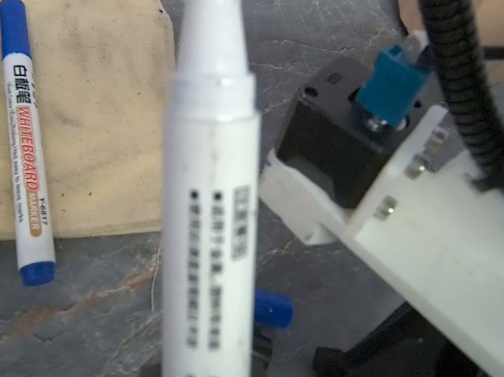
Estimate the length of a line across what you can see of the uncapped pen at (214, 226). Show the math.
Physical size ≈ 1.3 cm
Edges: (162, 226), (256, 227)
Size in the image = sqrt((256 - 162)^2 + (227 - 226)^2) = 94 px
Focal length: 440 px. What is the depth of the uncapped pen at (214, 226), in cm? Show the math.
Depth = focal length * physical size / size in the image = 440 * 1.3 / 94 = 6.1 cm
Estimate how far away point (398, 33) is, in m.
0.35
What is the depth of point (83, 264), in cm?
19.4
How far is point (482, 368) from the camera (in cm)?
11.5
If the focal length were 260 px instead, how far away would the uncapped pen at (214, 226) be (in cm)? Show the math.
Depth = focal length * physical size / size in the image = 260 * 1.3 / 94 = 3.6 cm
